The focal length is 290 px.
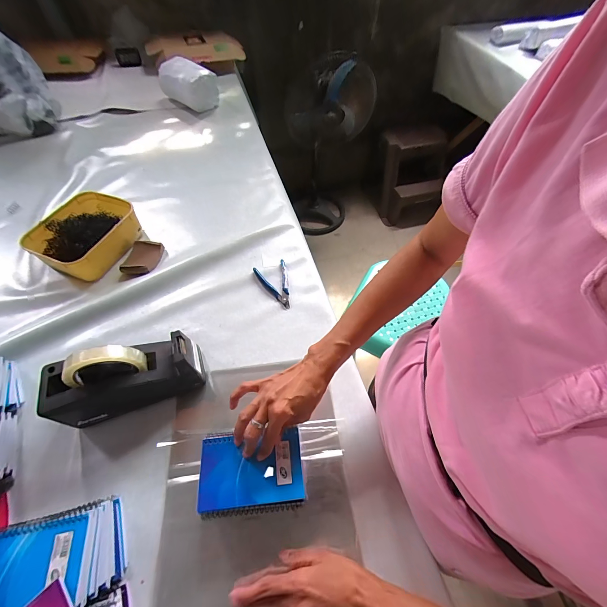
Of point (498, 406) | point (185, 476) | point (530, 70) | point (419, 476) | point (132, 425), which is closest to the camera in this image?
point (498, 406)

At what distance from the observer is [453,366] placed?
23.4 centimetres

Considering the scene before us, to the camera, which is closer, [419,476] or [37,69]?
[419,476]

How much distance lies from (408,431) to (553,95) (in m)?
0.314

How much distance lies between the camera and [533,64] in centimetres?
153.8

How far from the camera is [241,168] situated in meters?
0.860

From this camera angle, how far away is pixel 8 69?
914 millimetres

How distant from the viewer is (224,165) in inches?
33.42

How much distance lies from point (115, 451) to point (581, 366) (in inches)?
21.88

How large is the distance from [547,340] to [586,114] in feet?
0.423

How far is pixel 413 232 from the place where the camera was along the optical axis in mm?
2015

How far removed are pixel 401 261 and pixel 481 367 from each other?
206 mm

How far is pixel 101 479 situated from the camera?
416 millimetres

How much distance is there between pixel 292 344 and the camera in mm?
534

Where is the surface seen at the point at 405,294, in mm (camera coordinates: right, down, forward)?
(138, -12, 389)

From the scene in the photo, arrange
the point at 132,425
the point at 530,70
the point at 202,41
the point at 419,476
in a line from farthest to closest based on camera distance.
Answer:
the point at 530,70 > the point at 202,41 > the point at 132,425 > the point at 419,476

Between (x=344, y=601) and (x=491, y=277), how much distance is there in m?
0.349

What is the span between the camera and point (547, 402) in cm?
17.1

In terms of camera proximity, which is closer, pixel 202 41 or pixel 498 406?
pixel 498 406

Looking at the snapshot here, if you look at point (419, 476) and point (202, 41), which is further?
point (202, 41)

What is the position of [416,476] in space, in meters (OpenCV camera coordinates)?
(0.125, 0.191, 0.319)

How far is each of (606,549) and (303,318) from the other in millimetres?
454

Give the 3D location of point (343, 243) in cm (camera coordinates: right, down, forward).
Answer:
(25.7, -38.9, 188.2)
